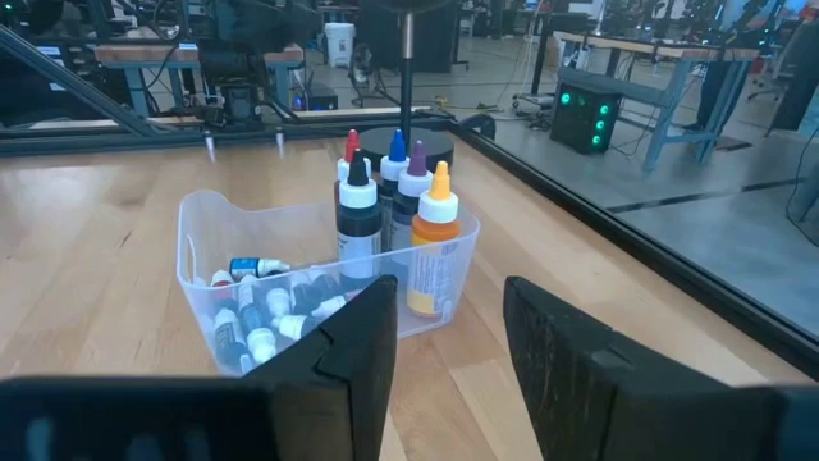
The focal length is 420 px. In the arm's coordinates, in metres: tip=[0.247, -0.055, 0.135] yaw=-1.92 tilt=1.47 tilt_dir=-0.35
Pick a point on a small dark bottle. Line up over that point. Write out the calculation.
Small dark bottle: pixel (356, 218)
Spot straight below the gripper: below the picture
Error right in the picture ≈ -0.047 m
Error up in the picture ≈ 0.185 m
Picture right, in the arm's axes = (cos(yaw), sin(yaw)) = (cos(-1.92), sin(-1.92)) = (-0.342, -0.940)
Picture up, in the arm's axes = (-sin(yaw), cos(yaw)) = (0.940, -0.342)
Move = error right × picture right + error up × picture up = -0.047 × (-0.342, -0.940) + 0.185 × (0.940, -0.342) = (0.190, -0.019) m
New position = tip + move = (0.247, -0.055) + (0.190, -0.019) = (0.437, -0.074) m
Length of the move = √(0.190² + (-0.019)²) = 0.191 m
Lined up already (within 0.02 m)? 0.191 ≥ 0.02, so no
